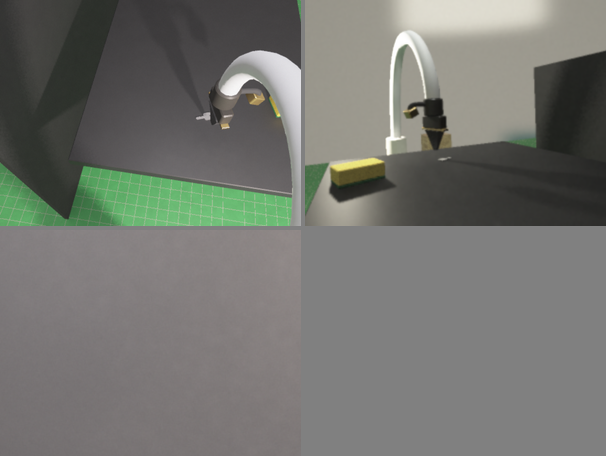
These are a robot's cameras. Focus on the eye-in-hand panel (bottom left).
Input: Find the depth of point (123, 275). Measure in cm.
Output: 13.1 cm.
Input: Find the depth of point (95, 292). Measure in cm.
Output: 13.1 cm.
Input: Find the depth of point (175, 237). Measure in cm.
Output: 12.9 cm.
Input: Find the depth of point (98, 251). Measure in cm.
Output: 12.8 cm.
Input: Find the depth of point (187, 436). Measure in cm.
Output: 14.6 cm.
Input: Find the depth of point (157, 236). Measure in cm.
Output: 12.9 cm.
